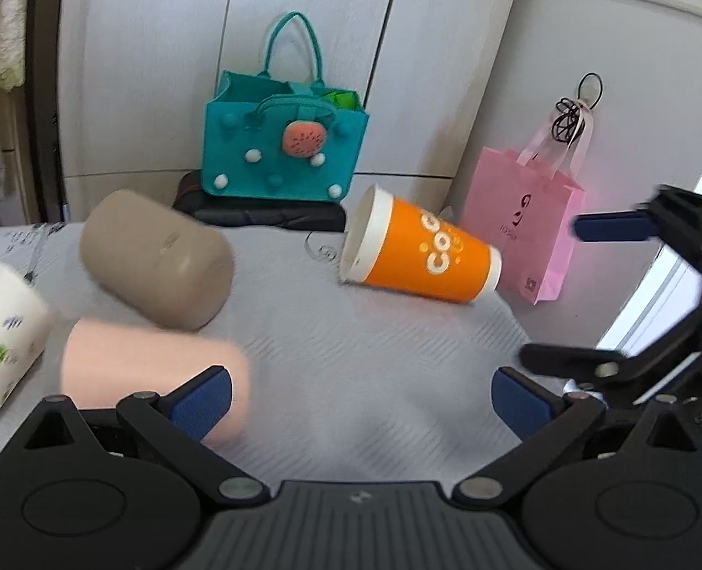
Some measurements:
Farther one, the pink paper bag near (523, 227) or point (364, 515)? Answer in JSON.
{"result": "pink paper bag near (523, 227)"}
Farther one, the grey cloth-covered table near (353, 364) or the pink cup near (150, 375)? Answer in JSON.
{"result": "grey cloth-covered table"}
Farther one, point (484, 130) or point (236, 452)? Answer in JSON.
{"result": "point (484, 130)"}
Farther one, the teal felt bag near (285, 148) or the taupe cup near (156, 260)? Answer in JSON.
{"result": "teal felt bag"}
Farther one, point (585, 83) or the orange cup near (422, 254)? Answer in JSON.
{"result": "point (585, 83)"}
